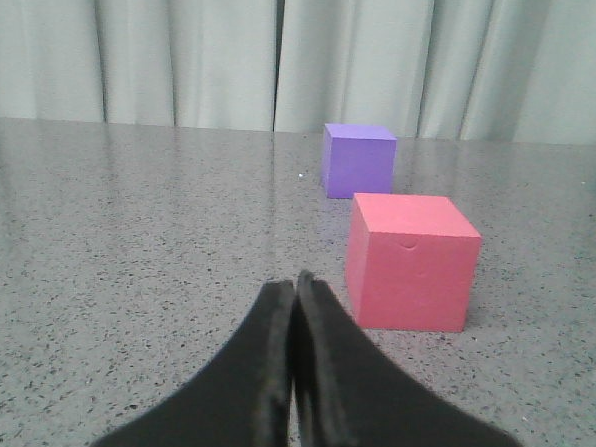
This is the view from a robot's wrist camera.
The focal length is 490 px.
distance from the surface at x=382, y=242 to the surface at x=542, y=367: 10cm
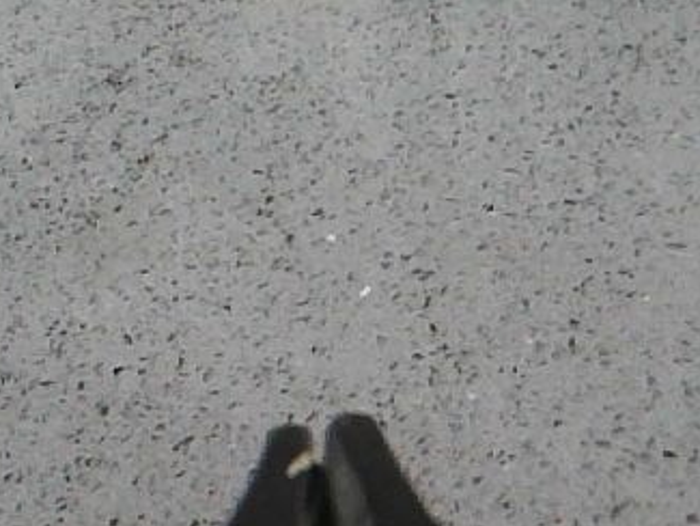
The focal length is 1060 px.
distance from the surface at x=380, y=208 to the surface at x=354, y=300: 3cm
